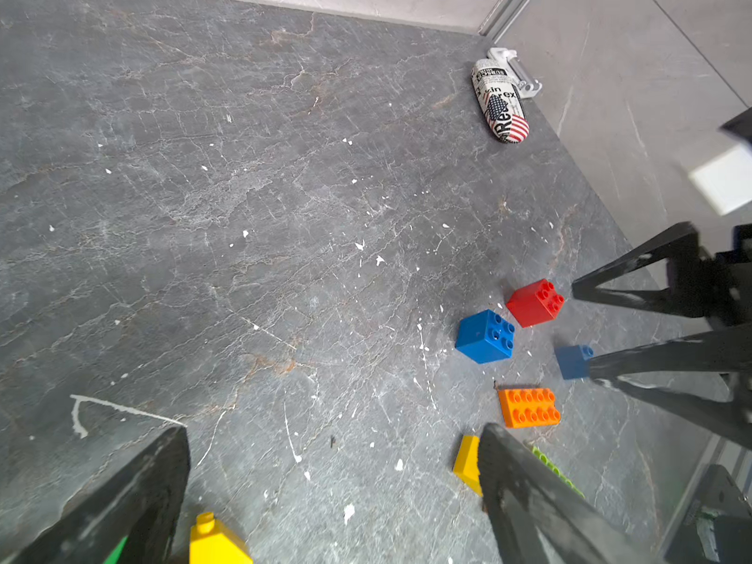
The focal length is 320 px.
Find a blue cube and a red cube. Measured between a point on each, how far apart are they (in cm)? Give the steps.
Blue cube: pixel (486, 332), depth ≈ 28.6 cm
Red cube: pixel (536, 302), depth ≈ 33.2 cm
Offset across the image ≈ 7.8 cm
Depth offset = 33.2 − 28.6 = 4.6 cm
Total distance = √(offset across the image² + depth offset²) = √(7.8² + 4.6²) = 9.1 cm
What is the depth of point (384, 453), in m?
0.246
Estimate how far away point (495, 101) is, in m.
0.479
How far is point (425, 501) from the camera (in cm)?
24.5
